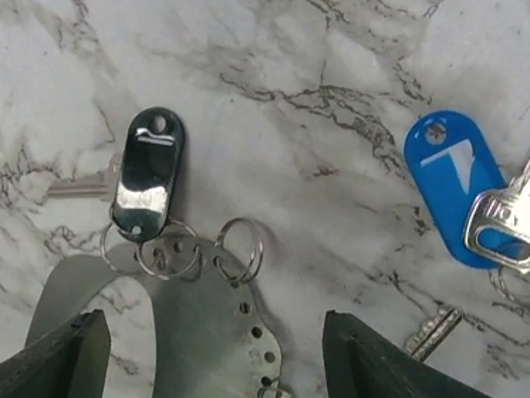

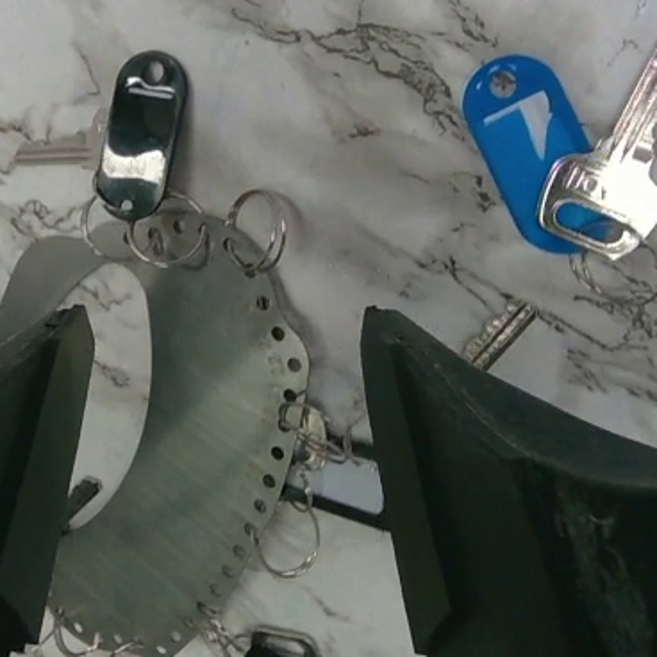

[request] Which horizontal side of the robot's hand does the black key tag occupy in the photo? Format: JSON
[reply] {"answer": "left"}
